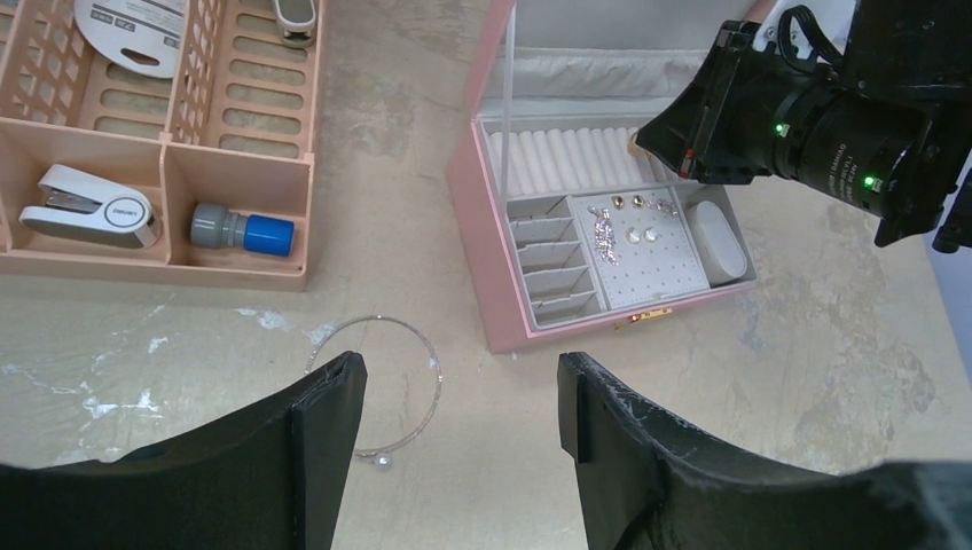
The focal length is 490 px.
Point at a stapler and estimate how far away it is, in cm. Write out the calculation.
Position in the image: (95, 211)
Endpoints: (84, 241), (105, 179)
Apparent span = √((105 - 84)² + (241 - 179)²) = 65 px
Physical span ≈ 4.0 cm
Distance from the camera = focal length · physical span / apparent span = 490 · 4.0 / 65 = 30.2 cm
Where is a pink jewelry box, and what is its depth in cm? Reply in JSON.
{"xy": [595, 62], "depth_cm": 38.0}
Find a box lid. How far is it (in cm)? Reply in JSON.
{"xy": [652, 25], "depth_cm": 37.2}
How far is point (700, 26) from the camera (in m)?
0.389
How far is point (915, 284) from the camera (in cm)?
63.9
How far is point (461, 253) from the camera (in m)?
0.428
